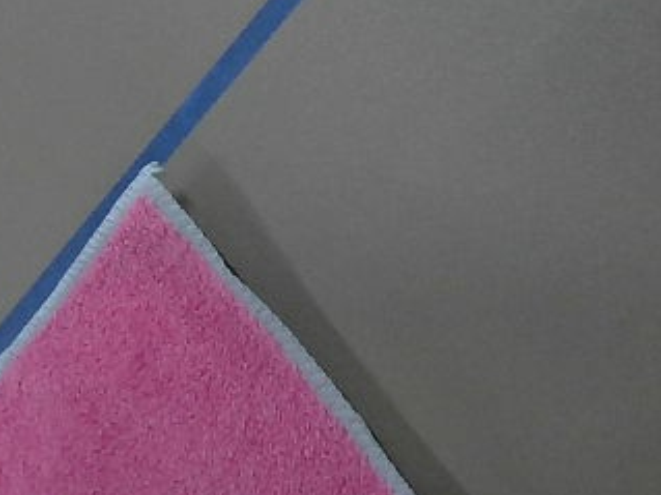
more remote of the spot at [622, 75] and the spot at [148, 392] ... spot at [148, 392]
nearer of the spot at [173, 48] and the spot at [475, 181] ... spot at [475, 181]
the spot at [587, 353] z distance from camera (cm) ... 25.1
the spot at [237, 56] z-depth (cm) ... 31.3
